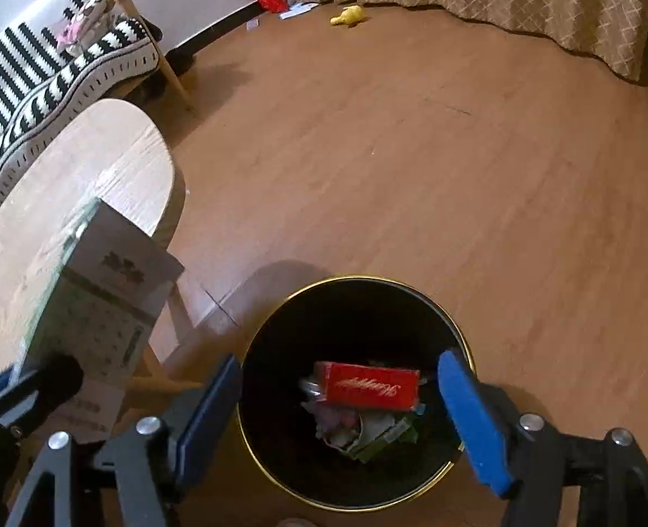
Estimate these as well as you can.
The point at (314, 339) sits 0.441 metres from the camera.
Between the point at (263, 73) and the point at (130, 197), the object deeper in the scene is the point at (263, 73).
The point at (572, 306) appears at a camera distance of 0.493 metres.
Looking through the camera, the point at (181, 288) is about 0.758 metres away.
Of the point at (513, 51) and the point at (159, 266), the one sitting further away is the point at (513, 51).
Between the point at (513, 51) and the point at (159, 266), the distance is 1.372 metres.
